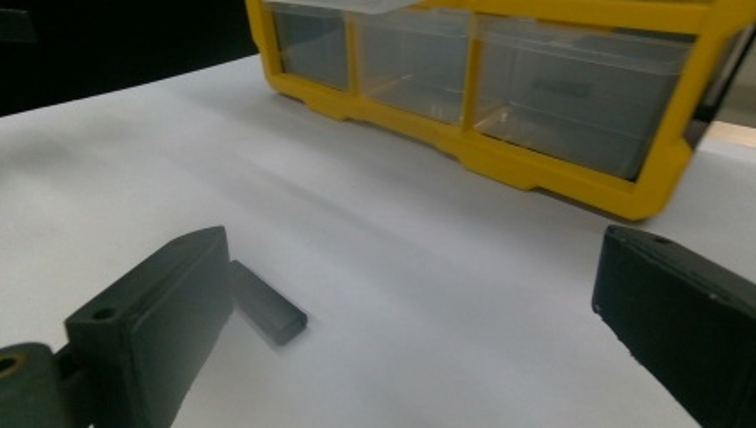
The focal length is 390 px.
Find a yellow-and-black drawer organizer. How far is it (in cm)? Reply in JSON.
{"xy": [498, 152], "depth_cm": 26.7}
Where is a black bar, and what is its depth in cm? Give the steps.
Position in the image: (266, 314)
Opposite edges: (246, 317), (274, 289)
Span in pixels = sqrt((274 - 246)^2 + (317 - 289)^2) = 40 px
Real span: about 1.8 cm
Distance from the camera = focal length * real span / span in pixels = 390 * 1.8 / 40 = 17.6 cm
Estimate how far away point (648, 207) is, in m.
0.216
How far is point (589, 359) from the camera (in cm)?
16.4
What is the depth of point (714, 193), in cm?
25.4
